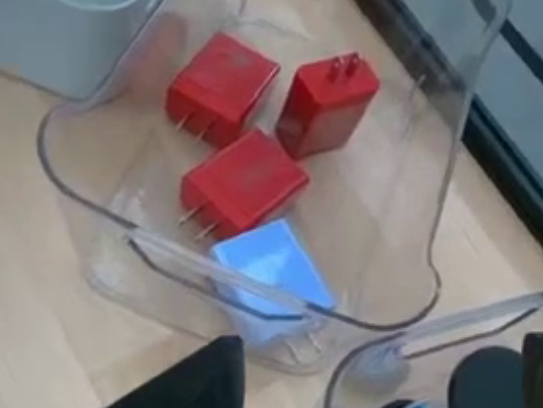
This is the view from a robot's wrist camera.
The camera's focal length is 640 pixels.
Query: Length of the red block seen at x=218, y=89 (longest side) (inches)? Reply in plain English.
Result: That's around 2.5 inches.
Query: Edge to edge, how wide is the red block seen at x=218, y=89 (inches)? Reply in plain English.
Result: That'd be about 1.8 inches.
